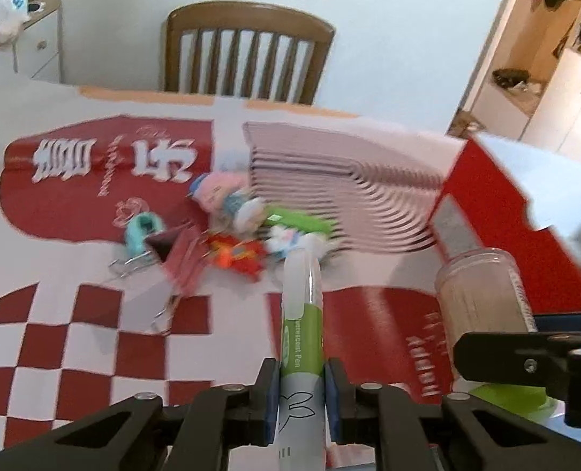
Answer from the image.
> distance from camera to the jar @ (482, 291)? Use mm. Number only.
163
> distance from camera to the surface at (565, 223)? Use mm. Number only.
433
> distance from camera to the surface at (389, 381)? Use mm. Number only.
246
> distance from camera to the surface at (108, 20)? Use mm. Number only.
925
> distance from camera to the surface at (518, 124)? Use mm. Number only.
2416
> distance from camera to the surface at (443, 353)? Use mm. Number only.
272
